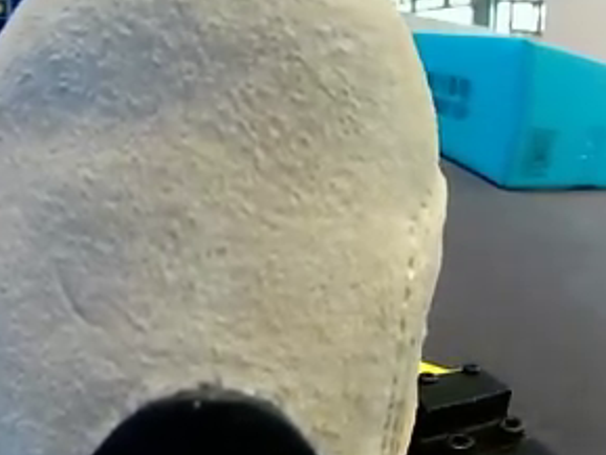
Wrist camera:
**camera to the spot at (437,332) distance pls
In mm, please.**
It's roughly 188 mm from the lens.

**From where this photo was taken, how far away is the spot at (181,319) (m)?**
Its depth is about 0.046 m.

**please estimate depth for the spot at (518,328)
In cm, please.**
That's 19.3 cm.

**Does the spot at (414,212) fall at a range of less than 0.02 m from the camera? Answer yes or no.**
No.

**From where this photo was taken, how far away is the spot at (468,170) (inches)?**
17.8 in.

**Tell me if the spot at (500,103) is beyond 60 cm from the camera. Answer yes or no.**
No.

